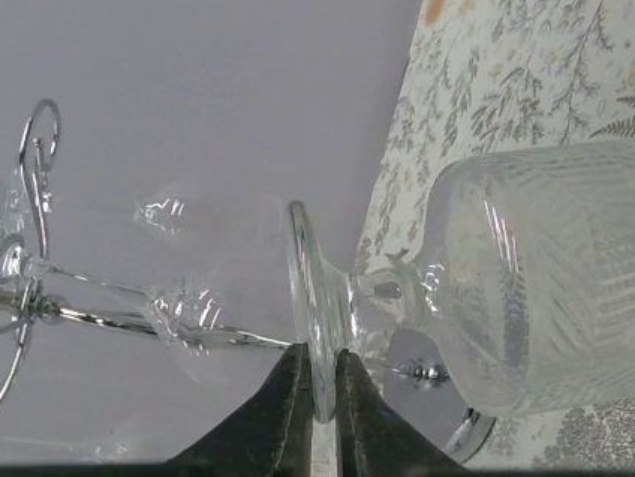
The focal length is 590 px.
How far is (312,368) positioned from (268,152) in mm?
574

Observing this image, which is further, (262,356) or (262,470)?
(262,356)

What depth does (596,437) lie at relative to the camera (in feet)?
1.10

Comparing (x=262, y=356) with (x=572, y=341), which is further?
(x=262, y=356)

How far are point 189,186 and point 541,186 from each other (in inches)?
22.47

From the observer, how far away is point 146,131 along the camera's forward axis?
0.64 m

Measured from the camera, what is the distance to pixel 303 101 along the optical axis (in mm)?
697

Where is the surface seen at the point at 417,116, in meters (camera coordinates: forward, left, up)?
(0.646, -0.108, 0.131)

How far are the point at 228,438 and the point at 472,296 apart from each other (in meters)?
0.07

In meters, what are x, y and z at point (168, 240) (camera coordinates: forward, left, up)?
(0.660, 0.166, -0.003)

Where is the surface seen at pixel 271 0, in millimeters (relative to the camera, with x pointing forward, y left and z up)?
(674, 50, 261)

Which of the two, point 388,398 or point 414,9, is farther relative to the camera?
point 414,9

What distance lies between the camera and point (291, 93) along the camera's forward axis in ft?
2.27

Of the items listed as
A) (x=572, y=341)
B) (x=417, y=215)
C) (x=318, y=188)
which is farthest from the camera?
(x=318, y=188)

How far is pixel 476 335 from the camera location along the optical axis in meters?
0.13

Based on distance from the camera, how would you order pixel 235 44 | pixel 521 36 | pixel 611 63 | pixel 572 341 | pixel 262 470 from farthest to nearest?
pixel 235 44
pixel 521 36
pixel 611 63
pixel 572 341
pixel 262 470

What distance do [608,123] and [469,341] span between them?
12.52 inches

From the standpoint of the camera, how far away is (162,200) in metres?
0.65

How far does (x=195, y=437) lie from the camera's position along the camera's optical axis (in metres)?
0.69

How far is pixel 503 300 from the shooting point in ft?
0.41

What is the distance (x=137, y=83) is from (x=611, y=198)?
58.8 cm

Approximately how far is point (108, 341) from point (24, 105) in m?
0.26

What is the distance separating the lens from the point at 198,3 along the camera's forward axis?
2.123ft
